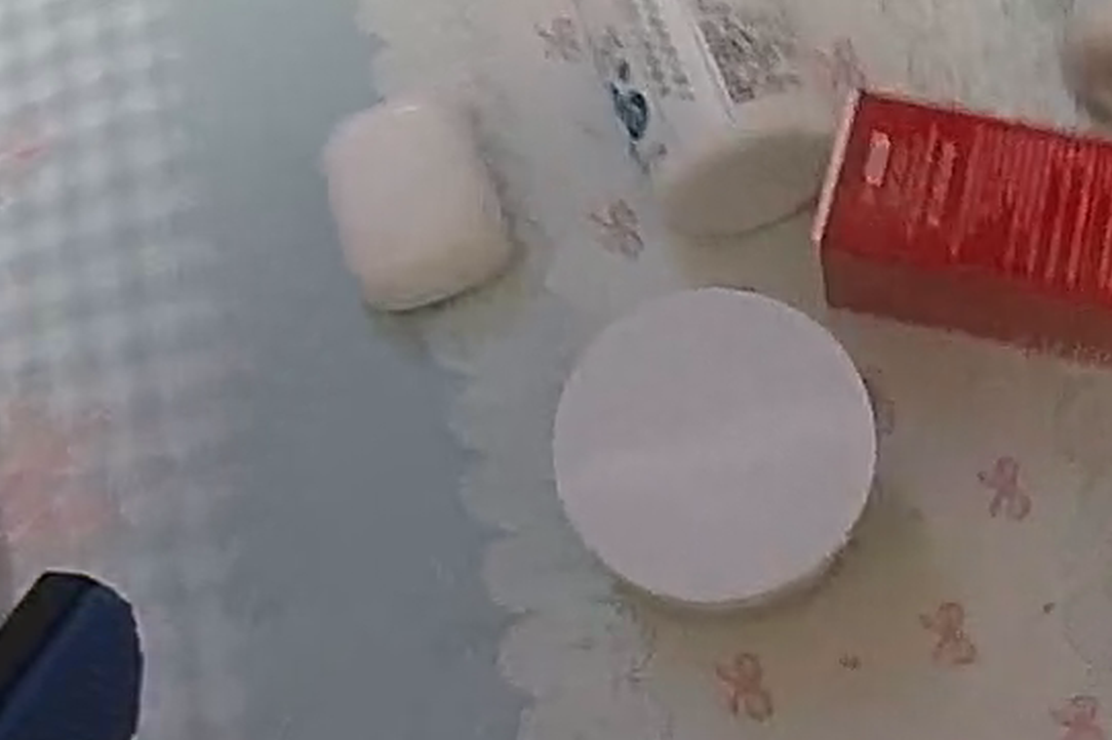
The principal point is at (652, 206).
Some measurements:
> Relative to the camera, what is the 3D location of the white bottle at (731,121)? Give three values in inches along the axes x right, y down, z forward.
(0.7, -0.9, 11.1)
> Assuming the axes x right, y down, z forward, what is the location of the round white-lidded jar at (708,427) in inches relative to the camera?
(0.4, 1.6, 10.2)
